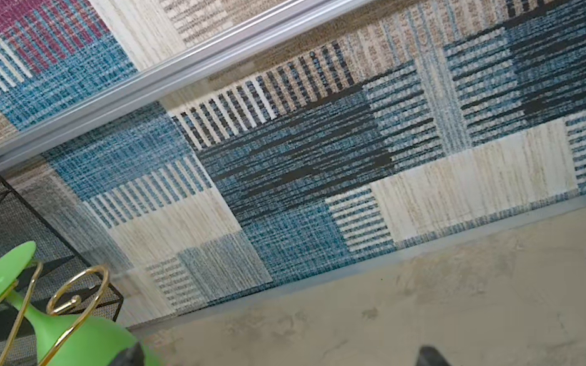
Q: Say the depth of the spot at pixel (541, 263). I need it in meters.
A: 0.532 meters
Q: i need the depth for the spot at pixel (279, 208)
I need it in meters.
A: 0.650 meters
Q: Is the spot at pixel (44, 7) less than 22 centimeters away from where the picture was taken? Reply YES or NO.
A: NO
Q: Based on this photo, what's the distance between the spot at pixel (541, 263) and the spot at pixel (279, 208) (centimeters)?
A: 34.4 centimeters
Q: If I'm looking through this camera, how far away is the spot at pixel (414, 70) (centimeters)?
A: 51.6 centimeters
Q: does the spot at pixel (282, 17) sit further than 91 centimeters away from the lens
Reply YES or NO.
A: NO
